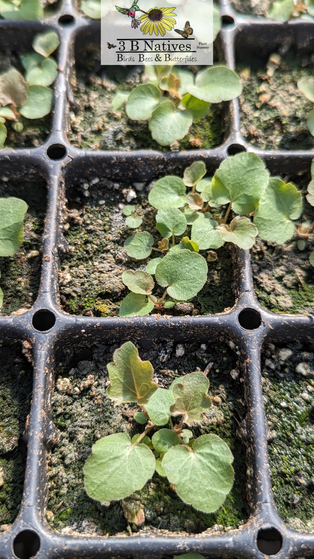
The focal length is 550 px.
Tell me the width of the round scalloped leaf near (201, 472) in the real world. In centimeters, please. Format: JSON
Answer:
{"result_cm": 1.6}
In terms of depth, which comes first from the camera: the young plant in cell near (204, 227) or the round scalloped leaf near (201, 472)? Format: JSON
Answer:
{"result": "round scalloped leaf"}
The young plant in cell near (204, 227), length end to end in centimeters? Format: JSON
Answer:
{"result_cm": 5.4}
